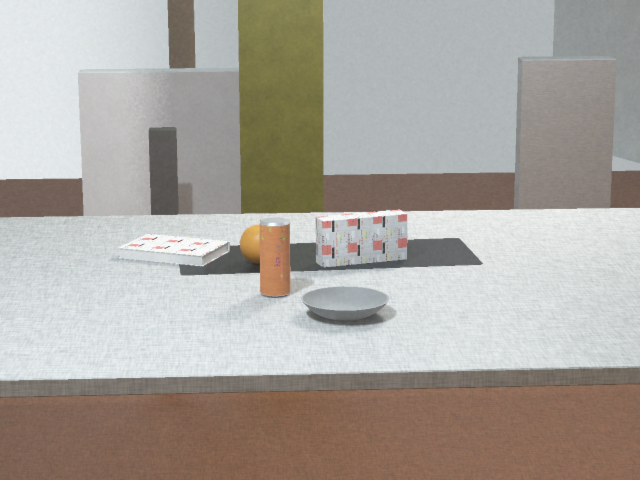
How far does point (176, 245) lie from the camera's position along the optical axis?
2915 millimetres

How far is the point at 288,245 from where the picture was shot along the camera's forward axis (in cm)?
262.2

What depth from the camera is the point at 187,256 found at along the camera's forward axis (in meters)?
2.850

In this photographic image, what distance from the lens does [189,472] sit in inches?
147.23

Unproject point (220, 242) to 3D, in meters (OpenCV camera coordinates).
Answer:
(-0.194, 0.005, 2.937)

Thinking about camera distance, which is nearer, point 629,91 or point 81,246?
point 81,246

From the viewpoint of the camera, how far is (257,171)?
444.4 centimetres

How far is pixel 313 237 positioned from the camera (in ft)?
10.057

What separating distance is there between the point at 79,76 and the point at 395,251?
2.185 m

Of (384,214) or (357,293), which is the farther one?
(384,214)

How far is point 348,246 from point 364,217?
0.205 ft

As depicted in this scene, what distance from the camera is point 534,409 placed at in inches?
164.10

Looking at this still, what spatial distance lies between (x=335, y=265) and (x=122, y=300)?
0.434 m

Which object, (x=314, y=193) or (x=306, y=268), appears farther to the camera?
(x=314, y=193)

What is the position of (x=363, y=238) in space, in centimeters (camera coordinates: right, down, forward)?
(8.2, -0.3, 284.3)

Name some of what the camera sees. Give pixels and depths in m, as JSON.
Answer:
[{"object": "bowl", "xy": [345, 302], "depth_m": 2.577}, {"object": "box", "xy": [361, 238], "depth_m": 2.842}]

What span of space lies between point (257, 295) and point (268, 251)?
0.089 meters

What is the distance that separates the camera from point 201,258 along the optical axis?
2.840m
